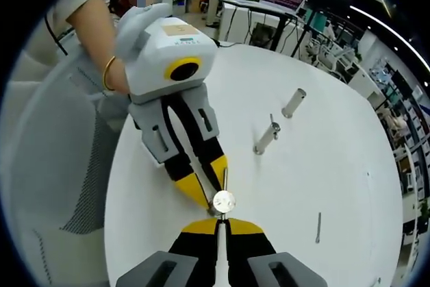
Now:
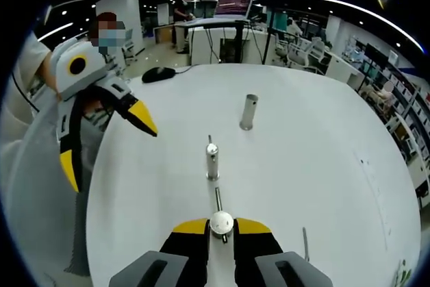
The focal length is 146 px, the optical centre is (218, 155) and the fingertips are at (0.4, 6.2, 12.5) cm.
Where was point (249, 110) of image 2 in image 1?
[295, 101]
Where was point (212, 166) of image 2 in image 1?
[266, 142]
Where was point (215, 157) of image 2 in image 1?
[275, 135]
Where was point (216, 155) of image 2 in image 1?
[277, 133]
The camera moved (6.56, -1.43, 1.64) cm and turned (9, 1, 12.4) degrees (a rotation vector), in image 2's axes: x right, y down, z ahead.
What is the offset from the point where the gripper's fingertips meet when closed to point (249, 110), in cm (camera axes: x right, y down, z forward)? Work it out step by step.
Match in image 1: (295, 101)
Lens distortion: too large to triangulate
Estimated depth ≈ 22.5 cm
Right of the camera ≈ 5.0 cm
Down from the camera ≈ -7.3 cm
Offset = (right, down, depth) - fingertips = (5.0, -7.3, 22.5) - (0.4, 6.2, 12.5) = (4.6, -13.5, 10.0) cm
Between the fingers? no
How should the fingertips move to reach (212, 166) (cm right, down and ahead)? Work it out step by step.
Match in image 1: (266, 142)
Lens distortion: small
Corrected for the turn = (266, 142) rotated by (-9, -1, -12.4) degrees = (261, 155)
Disparity in x = 261 - 212 = 49 px
Pixels from centre = 261 - 218 = 43 px
Depth = (focal length * move right - pixels from centre * move ahead) / disparity = (146 * 6.56 - 43 * 1.64) / 49 = (957.76 - 70.52) / 49 = 887.24 / 49 = 18.1 cm
Right of the camera = (x - centre x) * depth / focal length = (212 - 218) * 18.1 / 146 = -0.7 cm
Down from the camera = (y - centre y) * depth / focal length = (166 - 155) * 18.1 / 146 = 1.4 cm
Offset = (right, down, depth) - fingertips = (-0.7, 1.4, 18.1) - (0.4, 6.2, 12.5) = (-1.1, -4.8, 5.6) cm
Between the fingers? no
